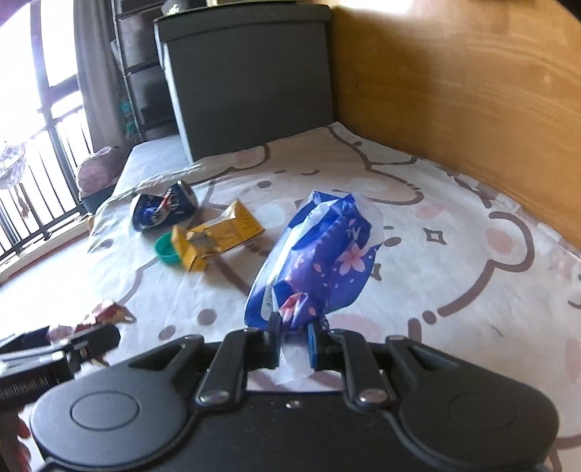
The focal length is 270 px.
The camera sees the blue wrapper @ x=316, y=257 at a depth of 13.2 cm.
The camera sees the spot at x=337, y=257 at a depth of 13.8 cm.
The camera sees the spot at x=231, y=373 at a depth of 6.5 cm.
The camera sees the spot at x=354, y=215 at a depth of 14.1 cm.
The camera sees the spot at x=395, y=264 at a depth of 26.5 cm.
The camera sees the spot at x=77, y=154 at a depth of 133.9 cm.
